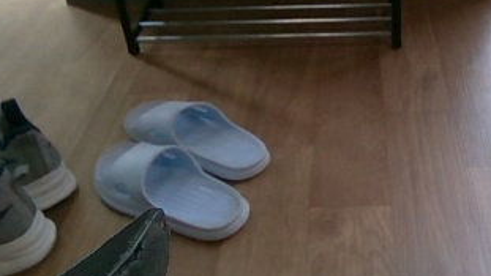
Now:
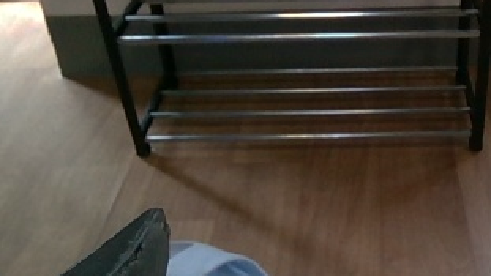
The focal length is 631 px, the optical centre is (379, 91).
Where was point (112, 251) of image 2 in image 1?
on the gripper
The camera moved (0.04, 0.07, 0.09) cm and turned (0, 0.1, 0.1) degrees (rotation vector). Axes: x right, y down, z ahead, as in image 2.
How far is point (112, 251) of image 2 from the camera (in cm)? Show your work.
Same point in image 1: it moves with the camera, so can't triangulate
Estimated depth ≈ 8.4 cm
